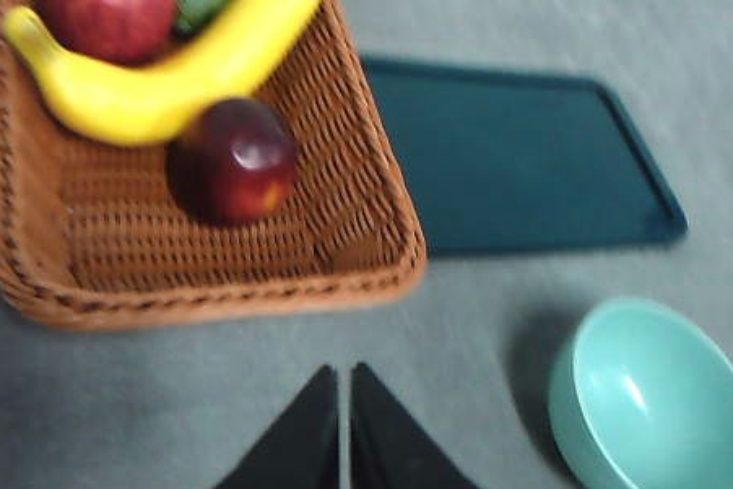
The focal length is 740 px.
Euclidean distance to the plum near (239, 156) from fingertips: 0.237 metres
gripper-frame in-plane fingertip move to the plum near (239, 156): left 0.051 metres, down 0.028 metres
